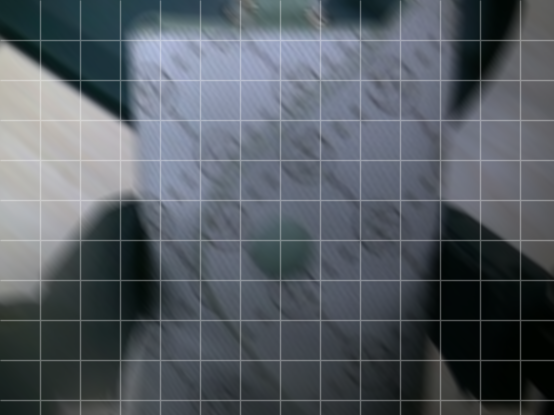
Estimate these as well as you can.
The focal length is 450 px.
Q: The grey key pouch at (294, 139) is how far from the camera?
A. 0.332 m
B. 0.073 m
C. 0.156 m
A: B. 0.073 m
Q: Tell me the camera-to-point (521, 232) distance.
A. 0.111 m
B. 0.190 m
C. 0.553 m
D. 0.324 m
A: B. 0.190 m
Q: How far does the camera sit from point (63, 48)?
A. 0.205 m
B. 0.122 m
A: A. 0.205 m
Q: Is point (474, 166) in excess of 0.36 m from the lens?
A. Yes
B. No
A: B. No
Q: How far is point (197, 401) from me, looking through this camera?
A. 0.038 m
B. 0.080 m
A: B. 0.080 m
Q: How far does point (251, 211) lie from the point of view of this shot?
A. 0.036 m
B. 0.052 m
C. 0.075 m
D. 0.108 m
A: C. 0.075 m
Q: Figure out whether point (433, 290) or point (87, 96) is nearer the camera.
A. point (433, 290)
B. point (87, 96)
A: A. point (433, 290)
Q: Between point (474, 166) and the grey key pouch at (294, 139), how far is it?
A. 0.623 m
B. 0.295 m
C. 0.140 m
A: C. 0.140 m
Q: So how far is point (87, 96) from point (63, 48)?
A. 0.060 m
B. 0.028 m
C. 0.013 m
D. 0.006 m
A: B. 0.028 m
